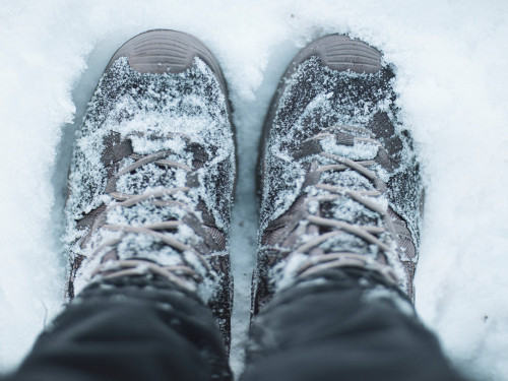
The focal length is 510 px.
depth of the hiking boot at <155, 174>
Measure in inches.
13.5 in

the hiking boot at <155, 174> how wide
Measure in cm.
11.3 cm

